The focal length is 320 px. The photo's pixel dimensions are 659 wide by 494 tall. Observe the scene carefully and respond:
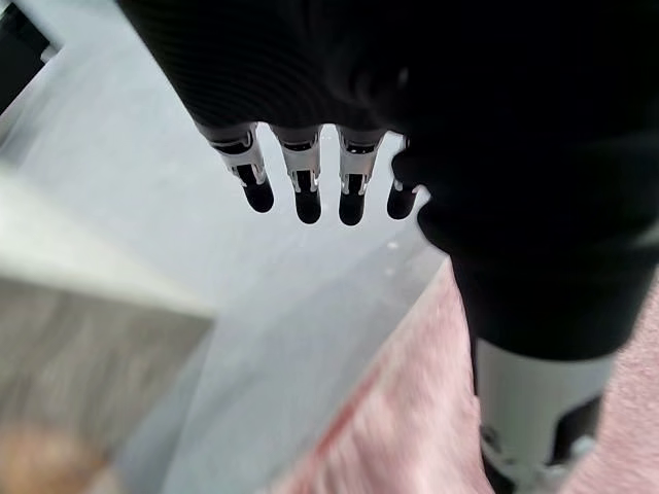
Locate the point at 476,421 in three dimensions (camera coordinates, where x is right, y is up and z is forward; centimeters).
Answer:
(11.5, -12.8, 26.4)

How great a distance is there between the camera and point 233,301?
324 mm

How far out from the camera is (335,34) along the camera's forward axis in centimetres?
5.3

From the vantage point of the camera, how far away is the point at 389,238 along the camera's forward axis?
1.067 feet

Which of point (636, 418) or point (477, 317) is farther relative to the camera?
point (636, 418)

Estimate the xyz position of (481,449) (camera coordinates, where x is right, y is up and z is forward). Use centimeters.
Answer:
(3.7, -4.7, 8.2)

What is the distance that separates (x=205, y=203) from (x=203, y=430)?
232 mm

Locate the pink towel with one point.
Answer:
(412, 413)

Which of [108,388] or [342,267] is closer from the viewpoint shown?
[108,388]

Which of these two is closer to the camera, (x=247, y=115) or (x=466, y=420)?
(x=247, y=115)

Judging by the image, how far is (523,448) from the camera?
0.228 ft

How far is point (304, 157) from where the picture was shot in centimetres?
15.6

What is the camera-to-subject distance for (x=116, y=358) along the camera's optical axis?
22.6 centimetres

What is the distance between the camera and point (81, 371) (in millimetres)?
201

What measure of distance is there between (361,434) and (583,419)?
24.3 cm

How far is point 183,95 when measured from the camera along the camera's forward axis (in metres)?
0.079

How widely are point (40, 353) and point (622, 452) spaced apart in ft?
1.186

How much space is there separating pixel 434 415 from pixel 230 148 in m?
0.257
